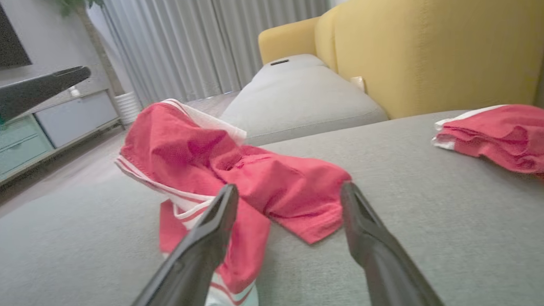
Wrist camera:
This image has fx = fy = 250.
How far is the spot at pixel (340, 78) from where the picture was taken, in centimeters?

110.2 centimeters.

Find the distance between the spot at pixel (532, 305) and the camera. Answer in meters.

0.143 meters.

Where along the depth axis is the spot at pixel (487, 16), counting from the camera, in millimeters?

495 millimeters.

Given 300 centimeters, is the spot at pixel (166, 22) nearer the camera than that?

No.

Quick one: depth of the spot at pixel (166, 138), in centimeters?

27.6 centimeters.

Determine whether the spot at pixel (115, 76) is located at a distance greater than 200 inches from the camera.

No.

